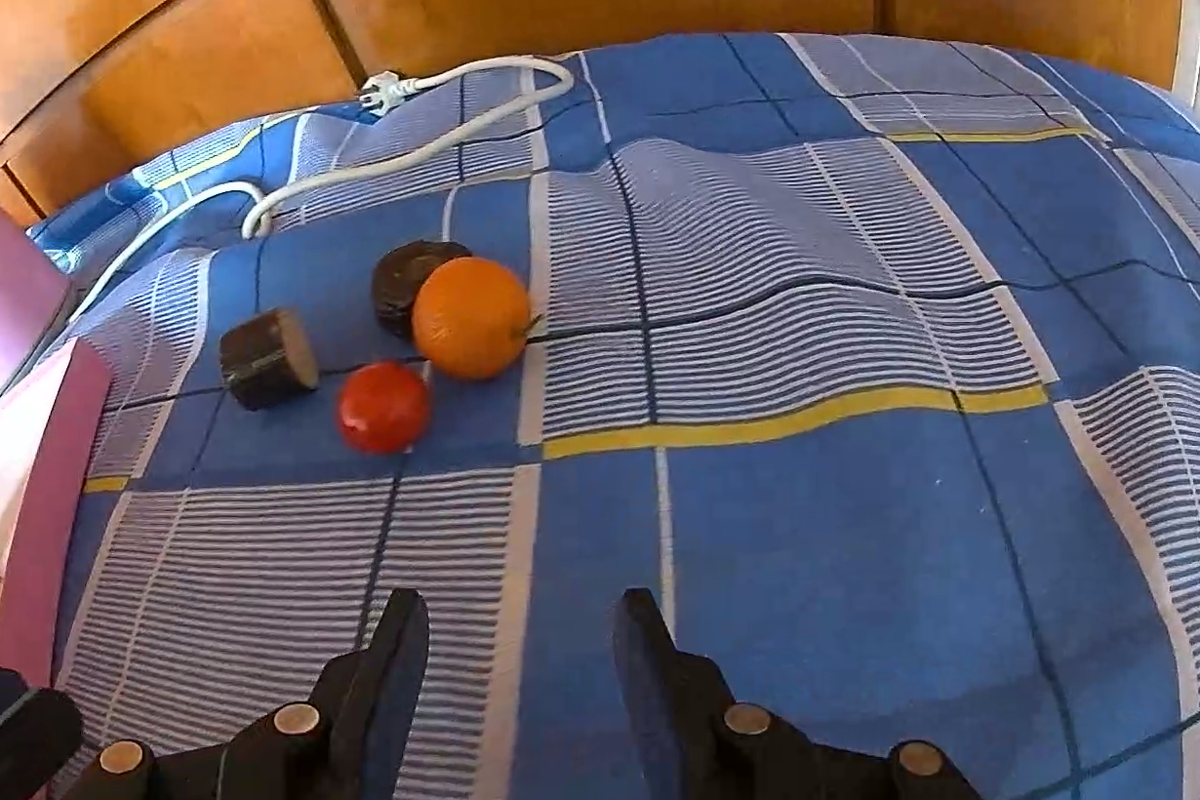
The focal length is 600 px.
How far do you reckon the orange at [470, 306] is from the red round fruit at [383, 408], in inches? Around 1.5 inches.
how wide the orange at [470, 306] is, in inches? Around 1.4 inches.
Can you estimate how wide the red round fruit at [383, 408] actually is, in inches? Around 1.1 inches.
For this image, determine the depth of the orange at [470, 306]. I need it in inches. Around 6.8 inches.
